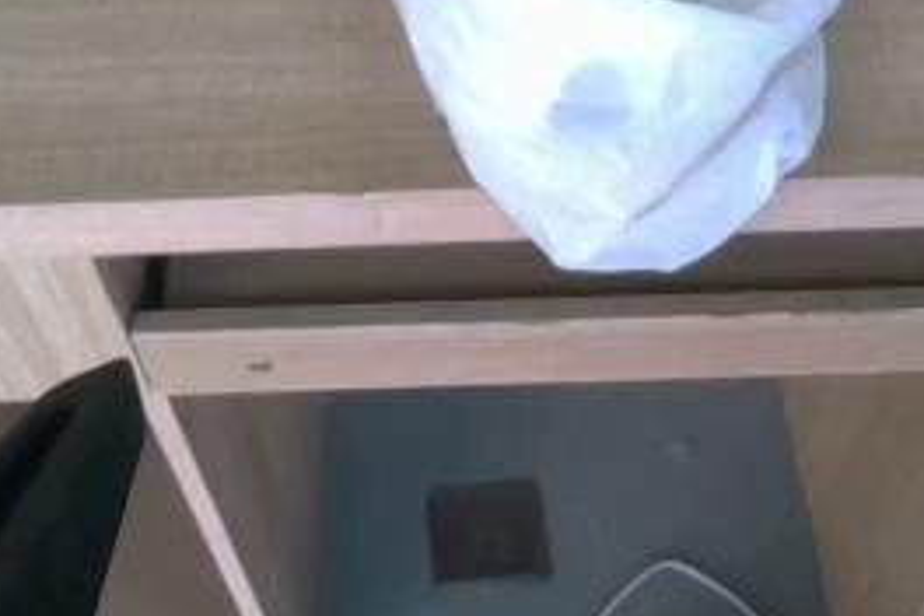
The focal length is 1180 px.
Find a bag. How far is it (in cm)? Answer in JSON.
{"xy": [628, 92], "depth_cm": 37.0}
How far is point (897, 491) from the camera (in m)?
0.926
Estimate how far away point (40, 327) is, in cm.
52.9
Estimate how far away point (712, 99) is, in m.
0.393
